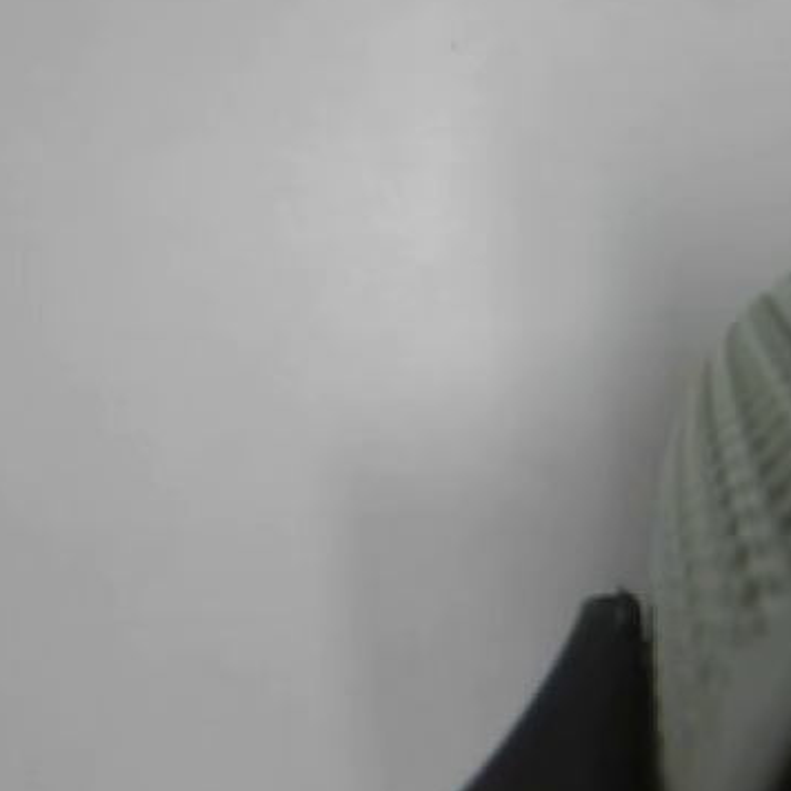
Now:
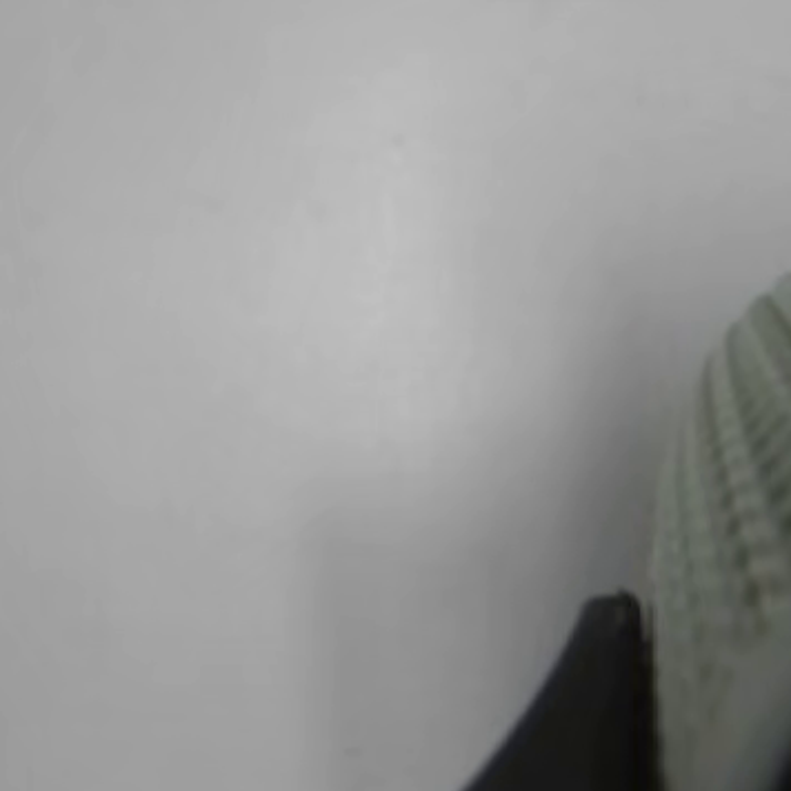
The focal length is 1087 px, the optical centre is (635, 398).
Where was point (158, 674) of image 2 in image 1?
[222, 591]
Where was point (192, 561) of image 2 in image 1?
[253, 479]
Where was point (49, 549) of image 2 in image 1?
[112, 467]
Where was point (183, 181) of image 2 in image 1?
[235, 92]
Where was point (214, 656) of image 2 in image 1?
[276, 574]
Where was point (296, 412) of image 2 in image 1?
[353, 329]
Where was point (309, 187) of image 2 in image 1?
[363, 97]
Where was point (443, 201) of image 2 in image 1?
[499, 110]
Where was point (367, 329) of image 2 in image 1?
[424, 245]
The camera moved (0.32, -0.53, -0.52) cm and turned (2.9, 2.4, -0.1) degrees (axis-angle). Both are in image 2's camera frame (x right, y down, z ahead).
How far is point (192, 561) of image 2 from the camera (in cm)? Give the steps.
Match in image 1: (253, 479)
Lens distortion: small
Without the rotation = (253, 479) rotated by (-2.9, -2.4, 0.1) degrees = (199, 536)
Parallax in y = 536 - 561 = -25 px
Pixels from centre = 536 - 398 = 138 px
Depth = (focal length * move down - pixels from centre * move ahead) / parallax = (1087 * (-0.53) - 138 * (-0.52)) / (-25) = (-576.11 - (-71.76)) / (-25) = -504.35 / (-25) = 20.2 cm
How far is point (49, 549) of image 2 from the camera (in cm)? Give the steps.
Match in image 1: (112, 467)
Lens distortion: small
Without the rotation = (112, 467) rotated by (-2.9, -2.4, 0.1) degrees = (52, 524)
Parallax in y = 524 - 549 = -25 px
Pixels from centre = 524 - 398 = 126 px
Depth = (focal length * move down - pixels from centre * move ahead) / parallax = (1087 * (-0.53) - 126 * (-0.52)) / (-25) = (-576.11 - (-65.52)) / (-25) = -510.59 / (-25) = 20.4 cm
